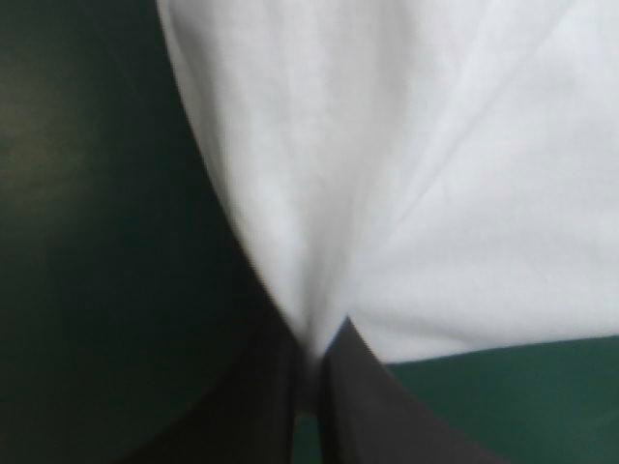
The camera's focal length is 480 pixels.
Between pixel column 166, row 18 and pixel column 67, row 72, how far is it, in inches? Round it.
~1 inch
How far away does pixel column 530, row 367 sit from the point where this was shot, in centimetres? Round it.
Looks like 13 centimetres.
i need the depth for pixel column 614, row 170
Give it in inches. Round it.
Pixel column 614, row 170 sits about 4 inches away.
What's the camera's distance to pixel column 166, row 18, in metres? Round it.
0.09 metres from the camera.
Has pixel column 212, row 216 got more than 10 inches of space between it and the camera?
no
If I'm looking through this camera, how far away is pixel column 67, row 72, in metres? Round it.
It's roughly 0.09 metres from the lens.
